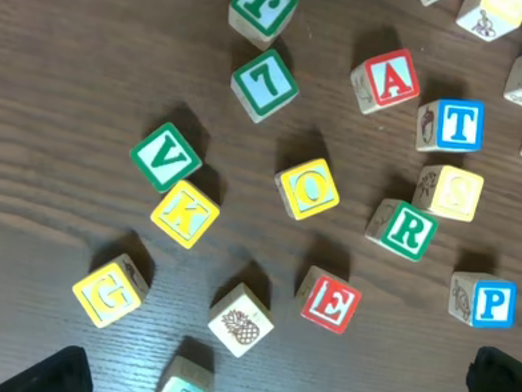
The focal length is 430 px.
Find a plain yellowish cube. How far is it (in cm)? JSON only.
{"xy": [111, 292], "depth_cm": 25.1}
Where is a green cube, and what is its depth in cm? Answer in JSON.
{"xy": [168, 160], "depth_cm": 24.9}
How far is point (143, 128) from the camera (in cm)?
27.4
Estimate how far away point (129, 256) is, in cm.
28.0
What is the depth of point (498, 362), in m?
0.085
